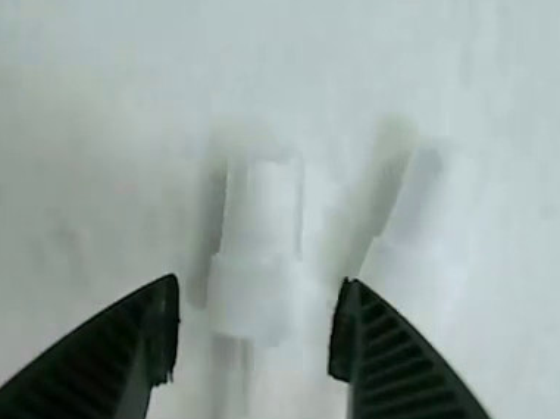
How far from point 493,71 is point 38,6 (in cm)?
11.9

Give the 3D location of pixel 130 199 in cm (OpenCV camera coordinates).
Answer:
(-4.0, -0.3, 17.2)

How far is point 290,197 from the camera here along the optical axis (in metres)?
0.164

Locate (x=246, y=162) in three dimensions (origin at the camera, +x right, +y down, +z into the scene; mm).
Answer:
(-9, -12, 172)

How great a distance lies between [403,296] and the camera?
0.567 feet

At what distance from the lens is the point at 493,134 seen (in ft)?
0.580

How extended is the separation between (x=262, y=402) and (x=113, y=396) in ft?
0.254

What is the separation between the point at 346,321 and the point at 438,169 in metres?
0.056

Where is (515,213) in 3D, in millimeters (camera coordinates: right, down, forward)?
(60, 1, 177)

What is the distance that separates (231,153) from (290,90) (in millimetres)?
22

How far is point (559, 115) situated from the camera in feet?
0.585

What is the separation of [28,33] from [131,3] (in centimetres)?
2.8

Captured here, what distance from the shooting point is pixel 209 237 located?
0.569 feet

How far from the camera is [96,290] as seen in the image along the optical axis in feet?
0.561

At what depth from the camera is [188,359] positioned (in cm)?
17.3

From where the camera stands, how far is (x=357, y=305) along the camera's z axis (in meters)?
0.131

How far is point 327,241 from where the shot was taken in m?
0.175

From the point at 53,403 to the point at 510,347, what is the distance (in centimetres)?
12.3
